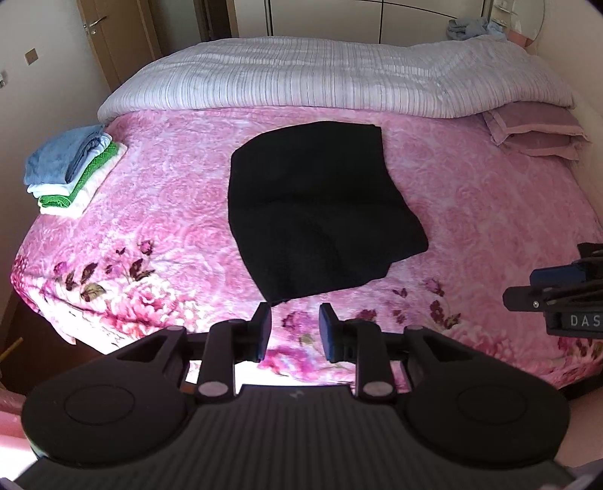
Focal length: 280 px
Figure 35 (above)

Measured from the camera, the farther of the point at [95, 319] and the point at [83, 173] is the point at [83, 173].
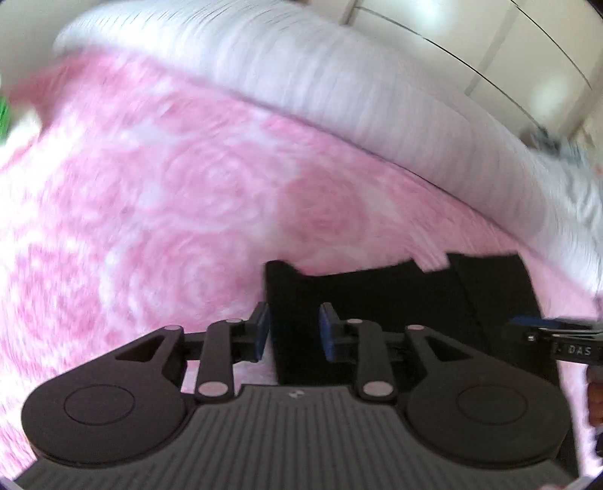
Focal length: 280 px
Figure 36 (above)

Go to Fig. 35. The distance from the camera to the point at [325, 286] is 50.5 centimeters.
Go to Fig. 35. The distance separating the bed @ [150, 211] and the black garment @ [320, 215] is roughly 41.8 centimeters.
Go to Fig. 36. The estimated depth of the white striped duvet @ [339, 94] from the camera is 39.6 centimeters.
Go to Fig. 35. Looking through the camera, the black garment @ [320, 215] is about 57.1 centimeters away.
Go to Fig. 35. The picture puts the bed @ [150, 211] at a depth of 63.7 centimeters.
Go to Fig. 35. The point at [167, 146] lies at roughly 79.9 centimeters from the camera.
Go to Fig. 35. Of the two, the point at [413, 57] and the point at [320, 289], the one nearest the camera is the point at [320, 289].
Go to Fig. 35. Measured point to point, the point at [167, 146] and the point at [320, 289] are 66.7 centimeters apart.
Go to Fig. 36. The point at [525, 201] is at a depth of 41.1 centimeters.
